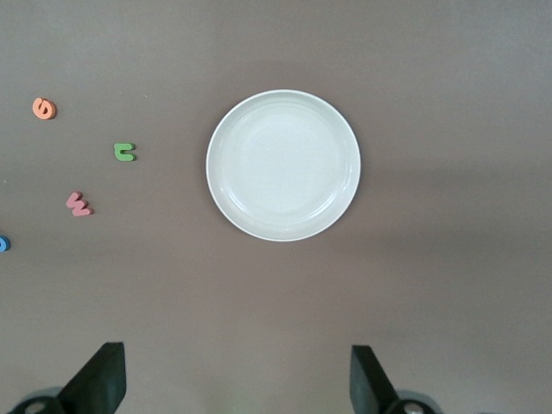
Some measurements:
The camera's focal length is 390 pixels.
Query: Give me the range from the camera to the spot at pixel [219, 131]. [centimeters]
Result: 48.7 centimeters.
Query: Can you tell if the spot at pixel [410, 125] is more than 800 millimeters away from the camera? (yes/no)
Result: No.
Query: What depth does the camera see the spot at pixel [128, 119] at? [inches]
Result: 19.8 inches.
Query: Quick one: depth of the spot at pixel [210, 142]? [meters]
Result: 0.488 meters.
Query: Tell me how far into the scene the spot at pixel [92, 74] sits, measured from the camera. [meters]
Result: 0.486 meters.
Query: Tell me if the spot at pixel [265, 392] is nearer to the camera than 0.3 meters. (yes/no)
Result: No.
